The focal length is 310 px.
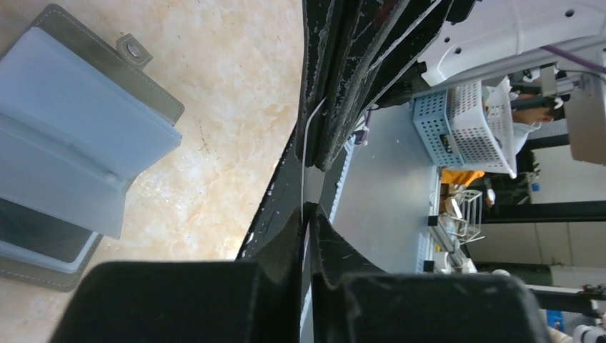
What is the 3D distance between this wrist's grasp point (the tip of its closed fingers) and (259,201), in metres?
0.210

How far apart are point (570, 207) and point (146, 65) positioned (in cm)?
550.0

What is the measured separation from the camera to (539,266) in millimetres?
4470

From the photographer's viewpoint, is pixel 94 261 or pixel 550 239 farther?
pixel 550 239

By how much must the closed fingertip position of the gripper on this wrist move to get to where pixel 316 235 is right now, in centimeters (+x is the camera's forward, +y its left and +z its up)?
(-4.7, -0.3, -0.2)

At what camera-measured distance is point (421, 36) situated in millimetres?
124

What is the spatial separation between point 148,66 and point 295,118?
198 millimetres

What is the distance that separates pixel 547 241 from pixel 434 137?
4774 millimetres

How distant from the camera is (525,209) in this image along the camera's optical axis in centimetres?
457.7

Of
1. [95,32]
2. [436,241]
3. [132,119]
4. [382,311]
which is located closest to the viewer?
[382,311]

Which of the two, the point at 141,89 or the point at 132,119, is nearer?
the point at 132,119

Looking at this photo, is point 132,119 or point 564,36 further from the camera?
point 564,36

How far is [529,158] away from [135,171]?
19.684 feet

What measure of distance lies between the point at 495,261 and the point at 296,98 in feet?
17.946

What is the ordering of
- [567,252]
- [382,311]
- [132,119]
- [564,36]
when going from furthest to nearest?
[567,252], [564,36], [132,119], [382,311]

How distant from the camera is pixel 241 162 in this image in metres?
0.336

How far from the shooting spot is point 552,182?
463.3cm

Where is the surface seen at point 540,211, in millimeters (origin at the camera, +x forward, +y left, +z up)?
(4411, -3359, -582)

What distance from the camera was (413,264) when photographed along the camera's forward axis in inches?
27.54

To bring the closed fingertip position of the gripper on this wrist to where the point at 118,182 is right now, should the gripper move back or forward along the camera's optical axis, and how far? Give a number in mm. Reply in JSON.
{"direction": "forward", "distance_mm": 77}

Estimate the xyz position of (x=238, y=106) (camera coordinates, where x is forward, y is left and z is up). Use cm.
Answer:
(34.3, 7.8, 7.3)

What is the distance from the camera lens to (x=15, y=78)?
170 millimetres

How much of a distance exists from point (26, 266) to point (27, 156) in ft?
0.221

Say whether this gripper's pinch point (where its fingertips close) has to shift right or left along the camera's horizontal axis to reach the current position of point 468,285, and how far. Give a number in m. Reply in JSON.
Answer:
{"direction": "right", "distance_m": 0.017}

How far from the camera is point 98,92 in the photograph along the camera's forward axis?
18.3 cm

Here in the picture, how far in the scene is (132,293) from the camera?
1.23 inches

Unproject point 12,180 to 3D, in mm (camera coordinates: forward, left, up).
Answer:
(179, 173, -5)
